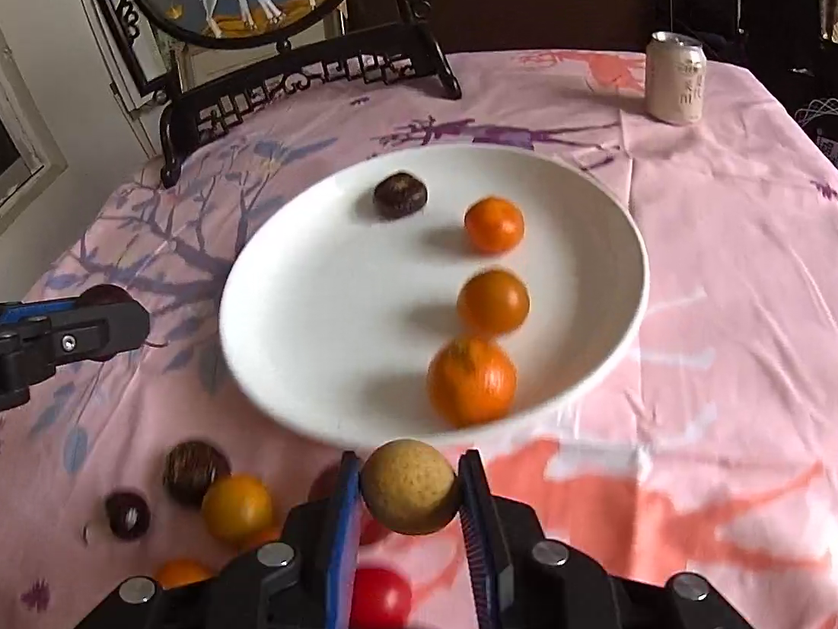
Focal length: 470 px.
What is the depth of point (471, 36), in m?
0.993
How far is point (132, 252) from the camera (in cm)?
42.9
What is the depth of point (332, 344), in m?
0.273
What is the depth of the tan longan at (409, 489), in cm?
12.0
